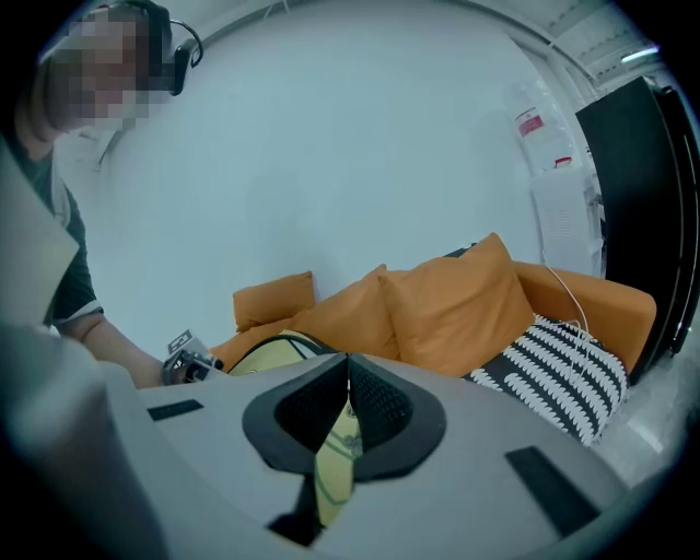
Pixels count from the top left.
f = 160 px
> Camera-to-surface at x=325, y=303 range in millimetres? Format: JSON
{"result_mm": 508}
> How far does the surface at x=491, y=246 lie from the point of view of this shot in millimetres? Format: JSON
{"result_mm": 435}
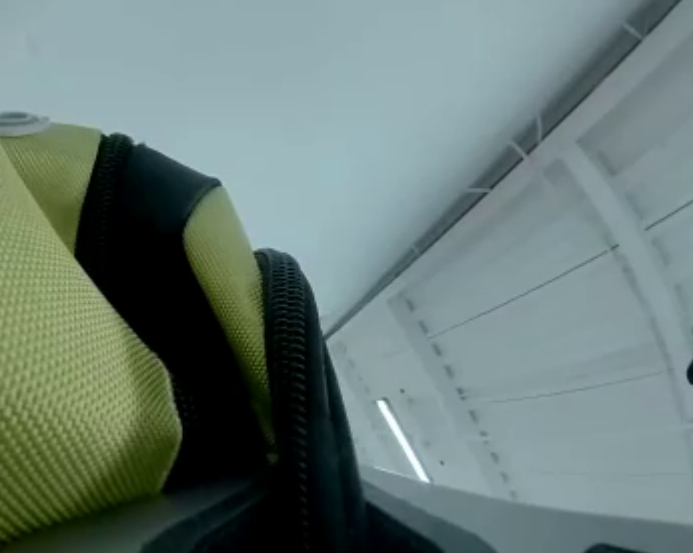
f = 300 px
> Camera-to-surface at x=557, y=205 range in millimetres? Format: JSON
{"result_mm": 1643}
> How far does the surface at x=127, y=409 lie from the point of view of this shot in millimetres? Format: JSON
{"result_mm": 72}
